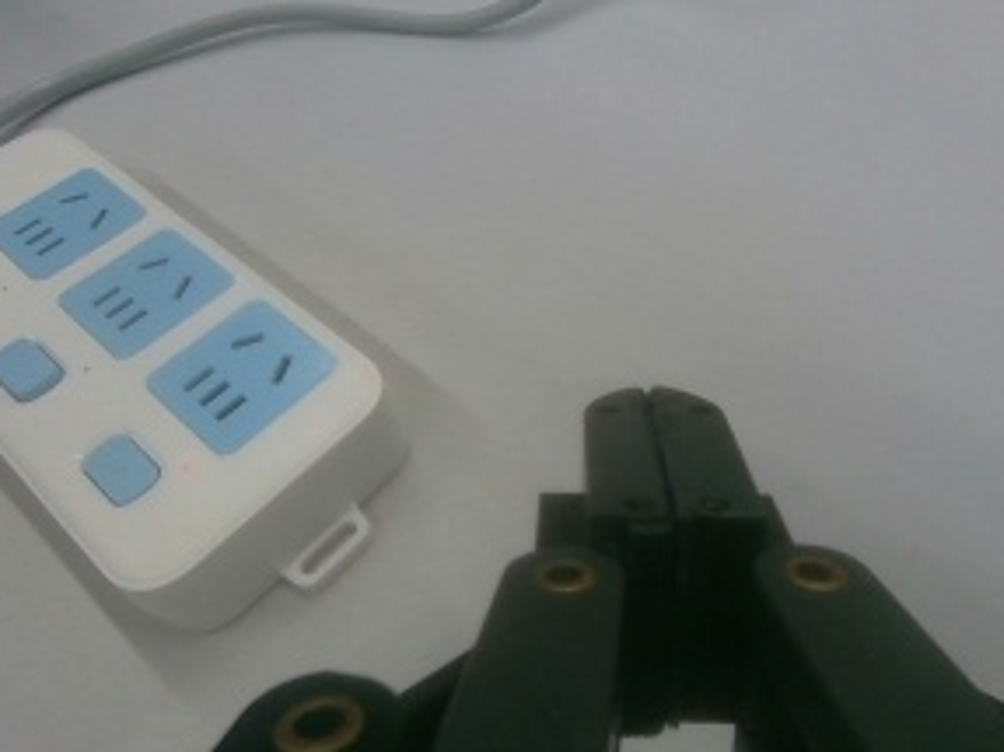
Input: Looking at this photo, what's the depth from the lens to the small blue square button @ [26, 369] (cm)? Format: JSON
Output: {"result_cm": 17.7}
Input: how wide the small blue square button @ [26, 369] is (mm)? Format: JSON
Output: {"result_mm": 12}
